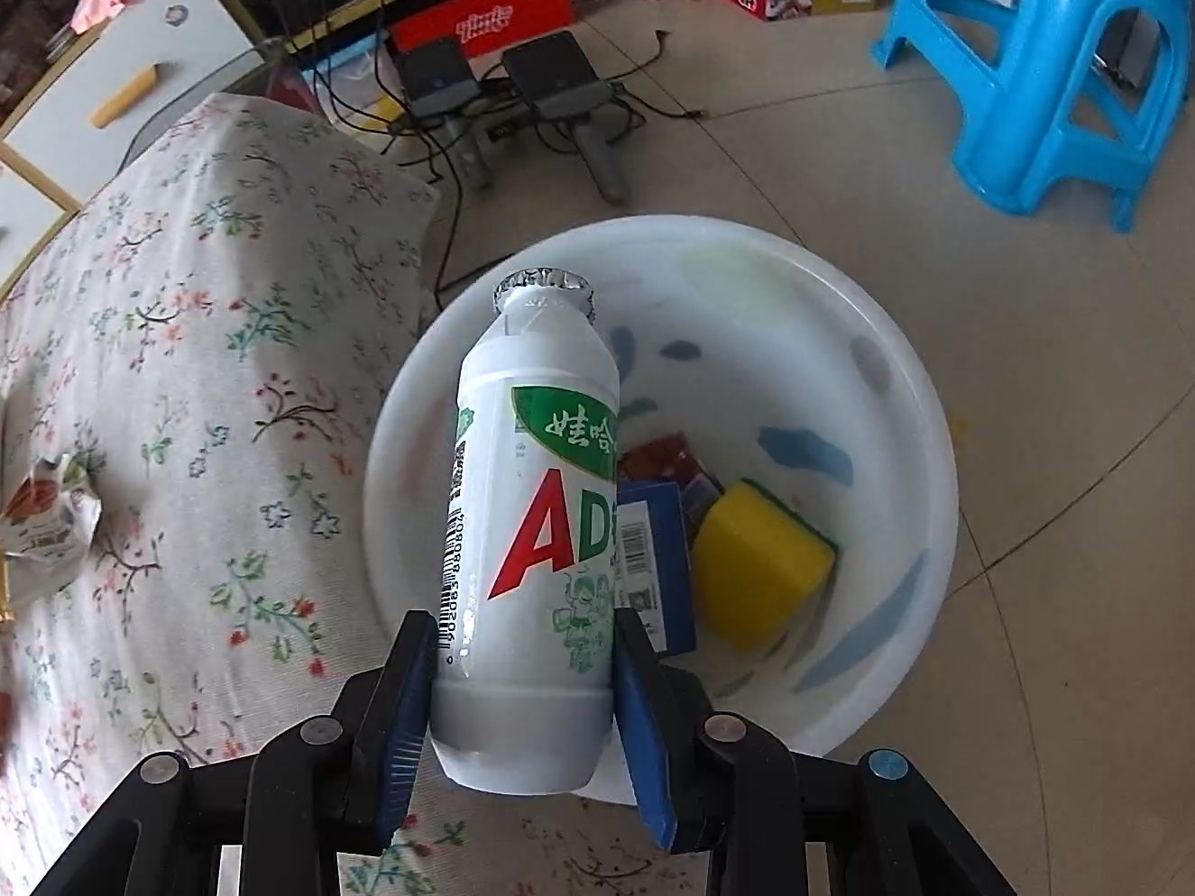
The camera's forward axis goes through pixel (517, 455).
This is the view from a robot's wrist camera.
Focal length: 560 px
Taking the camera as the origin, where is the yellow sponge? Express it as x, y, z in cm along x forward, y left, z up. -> [23.1, -10.4, -3.3]
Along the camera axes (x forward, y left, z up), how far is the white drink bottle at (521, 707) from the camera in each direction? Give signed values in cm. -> [9.2, 0.0, -3.9]
